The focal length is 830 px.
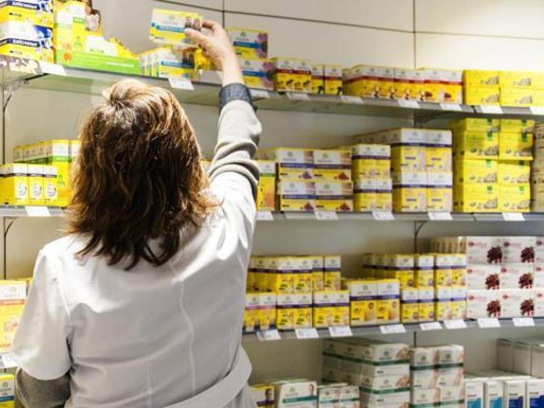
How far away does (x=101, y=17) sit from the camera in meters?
4.15

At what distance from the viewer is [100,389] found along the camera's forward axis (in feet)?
6.15

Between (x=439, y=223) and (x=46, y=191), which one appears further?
(x=439, y=223)

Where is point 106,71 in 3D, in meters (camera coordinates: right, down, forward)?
(-0.72, -0.57, 3.56)

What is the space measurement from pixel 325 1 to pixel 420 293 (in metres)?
1.79

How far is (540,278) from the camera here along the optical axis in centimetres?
482

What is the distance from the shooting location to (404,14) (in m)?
5.10

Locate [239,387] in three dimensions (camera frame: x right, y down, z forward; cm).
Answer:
(-8, 46, 209)

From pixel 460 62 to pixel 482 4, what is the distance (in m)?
0.43

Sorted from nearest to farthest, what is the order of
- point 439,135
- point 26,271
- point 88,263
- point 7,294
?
point 88,263
point 7,294
point 26,271
point 439,135

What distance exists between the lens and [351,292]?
4305 mm

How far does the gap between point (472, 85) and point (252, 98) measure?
1.37m

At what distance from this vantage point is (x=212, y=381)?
2.01m

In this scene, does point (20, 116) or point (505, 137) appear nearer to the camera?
point (20, 116)

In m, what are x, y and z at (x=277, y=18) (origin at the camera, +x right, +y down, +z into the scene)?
(0.03, -1.06, 4.73)

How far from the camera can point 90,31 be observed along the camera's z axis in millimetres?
3715

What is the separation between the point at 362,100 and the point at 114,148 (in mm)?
2571

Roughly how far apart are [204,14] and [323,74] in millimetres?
770

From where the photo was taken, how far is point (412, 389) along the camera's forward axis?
14.7ft

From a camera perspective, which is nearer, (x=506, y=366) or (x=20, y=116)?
(x=20, y=116)

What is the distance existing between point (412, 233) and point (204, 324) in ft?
10.8

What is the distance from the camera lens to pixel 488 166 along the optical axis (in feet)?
15.4

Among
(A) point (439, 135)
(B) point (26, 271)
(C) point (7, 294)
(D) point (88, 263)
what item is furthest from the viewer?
(A) point (439, 135)
